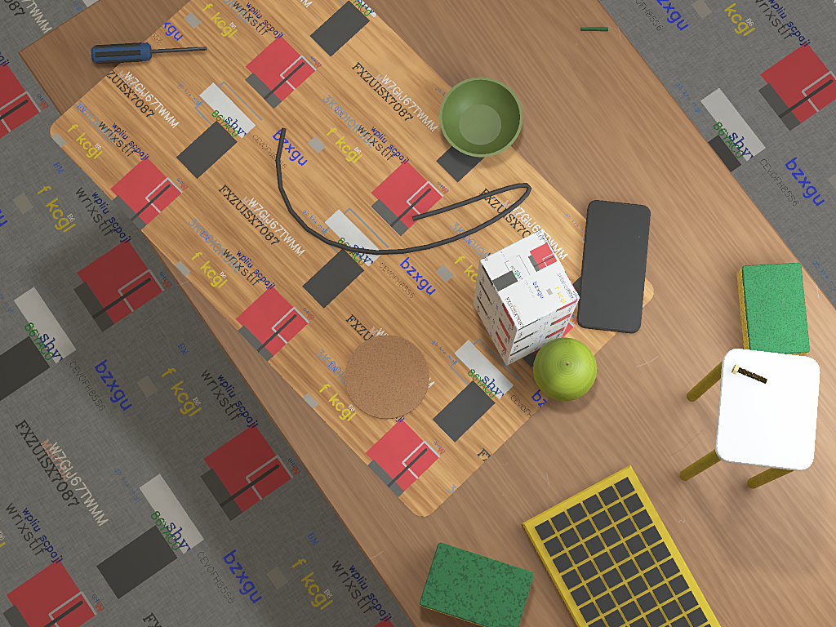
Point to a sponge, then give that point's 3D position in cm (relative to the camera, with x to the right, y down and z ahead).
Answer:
(773, 309), at (37.5, -0.5, 173.6)

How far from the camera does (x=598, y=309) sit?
5.779ft

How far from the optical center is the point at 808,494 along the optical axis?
1732 millimetres

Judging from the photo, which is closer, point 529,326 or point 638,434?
point 529,326

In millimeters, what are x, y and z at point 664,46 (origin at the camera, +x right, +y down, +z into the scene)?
(416, -452, 2779)

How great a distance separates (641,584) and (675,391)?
210 millimetres

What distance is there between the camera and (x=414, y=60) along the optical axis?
1.825m

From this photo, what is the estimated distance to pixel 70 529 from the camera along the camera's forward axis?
2.625 metres

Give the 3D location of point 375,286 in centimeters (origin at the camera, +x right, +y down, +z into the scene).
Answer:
(-4.5, -3.0, 177.6)

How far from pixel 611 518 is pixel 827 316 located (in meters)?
0.322

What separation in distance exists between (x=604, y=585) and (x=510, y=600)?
0.102 metres

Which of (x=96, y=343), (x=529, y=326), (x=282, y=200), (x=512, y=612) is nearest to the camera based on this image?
(x=529, y=326)

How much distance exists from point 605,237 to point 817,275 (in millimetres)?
1031

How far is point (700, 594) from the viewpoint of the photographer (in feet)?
5.571

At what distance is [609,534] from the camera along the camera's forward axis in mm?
1707

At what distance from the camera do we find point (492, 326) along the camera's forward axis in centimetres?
170.5

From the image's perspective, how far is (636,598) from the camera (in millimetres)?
1697
